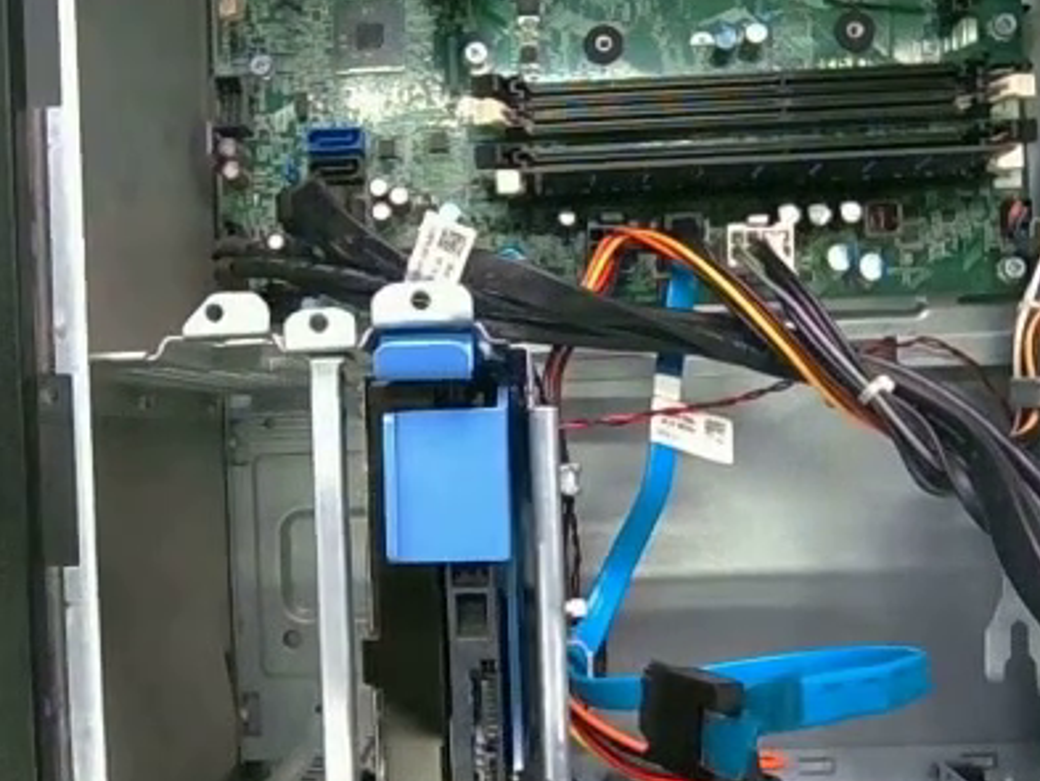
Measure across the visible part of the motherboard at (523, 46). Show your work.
Physical span ~ 24.7 cm
Edges: (215, 46), (1025, 46)
Span in pixels = 1025 - 215 = 810 px
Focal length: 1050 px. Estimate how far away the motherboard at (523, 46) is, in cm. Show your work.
Distance = focal length * physical span / span in pixels = 1050 * 24.7 / 810 = 32.0 cm
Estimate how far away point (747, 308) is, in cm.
26.7
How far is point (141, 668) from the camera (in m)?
0.245
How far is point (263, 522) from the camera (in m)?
0.341
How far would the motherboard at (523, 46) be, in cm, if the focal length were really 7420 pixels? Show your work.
Distance = focal length * physical span / span in pixels = 7420 * 24.7 / 810 = 226.3 cm
